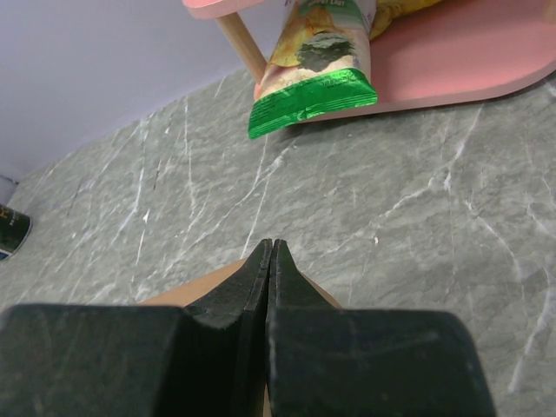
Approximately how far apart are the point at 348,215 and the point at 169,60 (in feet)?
1.618

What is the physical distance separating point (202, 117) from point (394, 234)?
42.2 centimetres

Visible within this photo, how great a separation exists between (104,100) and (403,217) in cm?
66.5

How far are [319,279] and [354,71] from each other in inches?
8.44

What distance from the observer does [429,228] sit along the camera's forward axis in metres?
0.323

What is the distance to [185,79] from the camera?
26.89 inches

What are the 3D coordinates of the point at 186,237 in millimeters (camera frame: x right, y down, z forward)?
(-135, 42, 470)

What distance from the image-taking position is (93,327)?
0.033 m

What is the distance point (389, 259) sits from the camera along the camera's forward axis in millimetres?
325

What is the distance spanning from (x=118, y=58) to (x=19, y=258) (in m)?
0.429

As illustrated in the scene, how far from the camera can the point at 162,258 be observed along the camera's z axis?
468 millimetres

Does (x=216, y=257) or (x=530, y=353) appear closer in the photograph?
(x=530, y=353)

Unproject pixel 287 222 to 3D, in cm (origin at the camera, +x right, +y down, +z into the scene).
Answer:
(0.4, 1.9, 40.3)

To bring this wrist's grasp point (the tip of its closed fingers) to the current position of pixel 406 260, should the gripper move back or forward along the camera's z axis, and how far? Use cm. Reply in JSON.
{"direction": "forward", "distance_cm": 16.8}

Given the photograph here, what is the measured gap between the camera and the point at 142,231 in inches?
20.49

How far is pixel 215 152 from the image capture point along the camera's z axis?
54.0 centimetres

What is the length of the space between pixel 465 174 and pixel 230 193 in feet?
0.951

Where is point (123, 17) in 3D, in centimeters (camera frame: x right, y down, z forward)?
(-27.5, -32.3, 57.9)

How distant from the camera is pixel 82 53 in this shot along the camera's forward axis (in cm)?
62.8

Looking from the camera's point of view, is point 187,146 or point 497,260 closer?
point 497,260

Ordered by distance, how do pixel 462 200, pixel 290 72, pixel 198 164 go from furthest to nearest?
pixel 198 164 → pixel 290 72 → pixel 462 200

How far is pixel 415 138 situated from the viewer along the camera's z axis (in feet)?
1.257

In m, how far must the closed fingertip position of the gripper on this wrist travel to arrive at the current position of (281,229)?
0.252

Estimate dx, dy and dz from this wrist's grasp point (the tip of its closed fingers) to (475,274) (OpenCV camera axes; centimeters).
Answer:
(16.6, 3.8, 13.6)

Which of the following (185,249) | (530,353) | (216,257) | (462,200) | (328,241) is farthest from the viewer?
(185,249)

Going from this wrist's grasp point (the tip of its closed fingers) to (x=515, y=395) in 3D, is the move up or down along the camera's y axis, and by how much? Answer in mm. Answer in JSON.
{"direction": "down", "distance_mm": 112}
